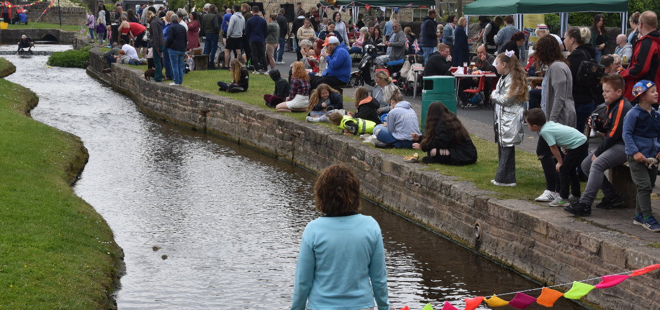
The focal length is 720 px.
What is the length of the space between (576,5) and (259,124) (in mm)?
7855

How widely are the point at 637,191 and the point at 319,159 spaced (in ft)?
20.5

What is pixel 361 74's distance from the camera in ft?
60.7

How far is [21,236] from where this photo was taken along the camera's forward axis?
7046 mm

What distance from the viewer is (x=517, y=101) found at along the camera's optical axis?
317 inches

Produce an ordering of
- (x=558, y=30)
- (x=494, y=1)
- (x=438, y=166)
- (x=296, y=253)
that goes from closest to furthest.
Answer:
1. (x=296, y=253)
2. (x=438, y=166)
3. (x=494, y=1)
4. (x=558, y=30)

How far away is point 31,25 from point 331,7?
101 feet

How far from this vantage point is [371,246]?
376 cm

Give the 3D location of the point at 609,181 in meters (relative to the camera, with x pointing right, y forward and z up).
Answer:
(2.90, 7.56, -0.27)

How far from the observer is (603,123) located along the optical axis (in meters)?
7.80

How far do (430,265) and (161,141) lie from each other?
890 centimetres

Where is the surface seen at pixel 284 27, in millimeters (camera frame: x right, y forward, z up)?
(-1566, 24809, 4369)

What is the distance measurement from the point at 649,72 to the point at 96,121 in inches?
487

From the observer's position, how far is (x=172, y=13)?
18729 mm

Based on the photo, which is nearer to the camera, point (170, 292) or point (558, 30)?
point (170, 292)

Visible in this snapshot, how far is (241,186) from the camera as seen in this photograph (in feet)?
37.2

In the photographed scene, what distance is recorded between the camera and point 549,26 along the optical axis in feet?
84.4

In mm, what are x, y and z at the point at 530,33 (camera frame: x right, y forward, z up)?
(5452, 19764, 3298)

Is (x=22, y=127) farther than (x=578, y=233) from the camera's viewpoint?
Yes

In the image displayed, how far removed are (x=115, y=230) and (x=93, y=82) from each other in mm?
18394

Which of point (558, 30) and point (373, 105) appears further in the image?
point (558, 30)

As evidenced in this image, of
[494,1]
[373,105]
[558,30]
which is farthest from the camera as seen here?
[558,30]

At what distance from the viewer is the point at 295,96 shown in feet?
47.1
